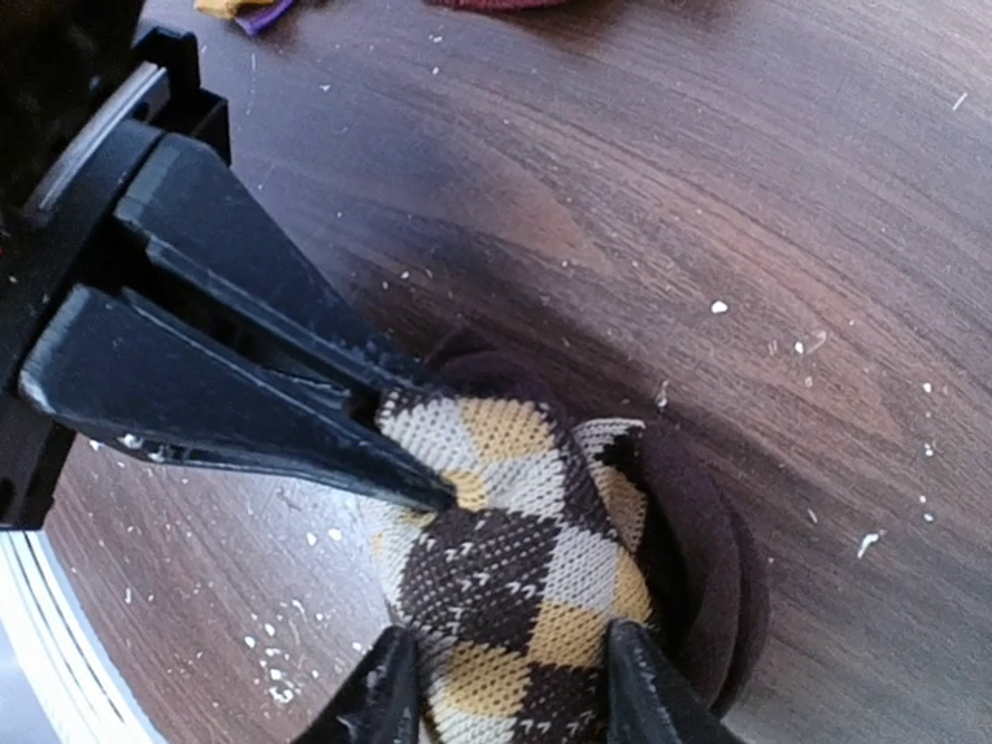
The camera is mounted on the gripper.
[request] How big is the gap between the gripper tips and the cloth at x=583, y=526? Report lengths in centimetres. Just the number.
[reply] 3.0
